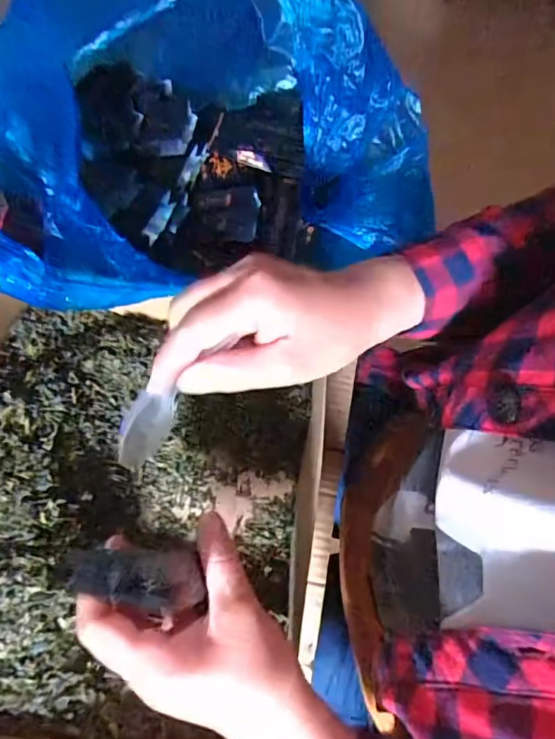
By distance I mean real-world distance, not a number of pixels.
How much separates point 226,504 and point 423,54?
0.63 metres

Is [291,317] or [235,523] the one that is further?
[235,523]

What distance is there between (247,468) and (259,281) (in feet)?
0.74

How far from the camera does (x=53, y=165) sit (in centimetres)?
44.0

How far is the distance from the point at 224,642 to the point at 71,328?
29.7 centimetres

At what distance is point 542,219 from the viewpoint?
1.063ft

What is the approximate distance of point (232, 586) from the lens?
283 millimetres

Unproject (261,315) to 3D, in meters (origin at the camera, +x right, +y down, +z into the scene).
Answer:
(-0.008, -0.028, 0.267)

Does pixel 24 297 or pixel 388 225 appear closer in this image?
pixel 24 297

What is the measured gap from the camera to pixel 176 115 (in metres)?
0.54

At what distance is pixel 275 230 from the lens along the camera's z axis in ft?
1.70

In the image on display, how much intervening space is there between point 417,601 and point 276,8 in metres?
0.43

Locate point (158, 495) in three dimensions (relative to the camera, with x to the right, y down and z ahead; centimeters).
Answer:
(-10.0, 10.7, 43.5)

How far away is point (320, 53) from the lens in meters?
0.39

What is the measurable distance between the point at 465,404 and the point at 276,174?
1.186ft

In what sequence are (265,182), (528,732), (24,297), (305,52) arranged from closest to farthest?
(528,732) < (24,297) < (305,52) < (265,182)

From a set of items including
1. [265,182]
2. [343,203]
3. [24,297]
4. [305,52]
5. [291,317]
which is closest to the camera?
[291,317]

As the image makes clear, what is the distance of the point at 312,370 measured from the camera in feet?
0.93

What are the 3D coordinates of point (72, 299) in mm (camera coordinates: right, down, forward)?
(-146, -50, 368)

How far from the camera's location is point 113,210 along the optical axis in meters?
0.49

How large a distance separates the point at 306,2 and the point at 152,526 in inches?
16.65

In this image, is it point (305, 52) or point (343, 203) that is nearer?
point (305, 52)

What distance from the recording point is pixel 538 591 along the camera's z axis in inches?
8.12
